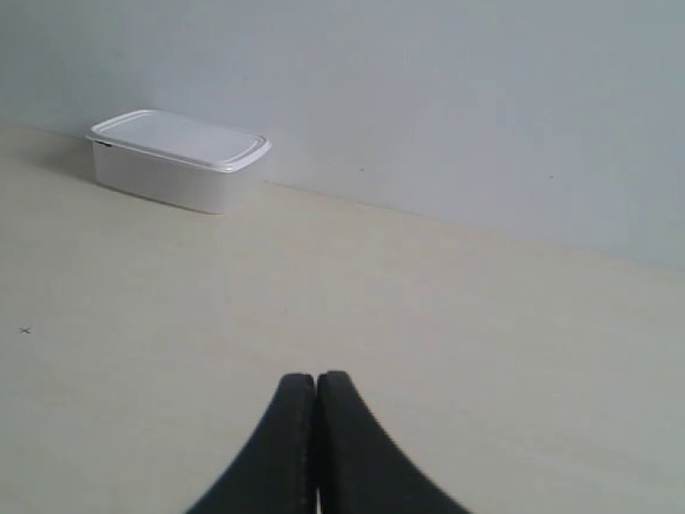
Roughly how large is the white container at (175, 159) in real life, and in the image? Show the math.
Actual size ≈ 19.5 cm
Opposite edges: (89, 138), (260, 181)
Size in the image = √((260 - 89)² + (181 - 138)²) = 176 px
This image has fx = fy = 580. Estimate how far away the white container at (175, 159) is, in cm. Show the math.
Depth = focal length × actual size / size in the image = 580 × 19.5 / 176 = 64.3 cm
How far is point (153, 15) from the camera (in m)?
0.681
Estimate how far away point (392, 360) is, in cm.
46.1
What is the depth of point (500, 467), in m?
0.377
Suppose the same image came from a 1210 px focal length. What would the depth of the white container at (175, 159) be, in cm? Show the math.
Depth = focal length × actual size / size in the image = 1210 × 19.5 / 176 = 134.1 cm
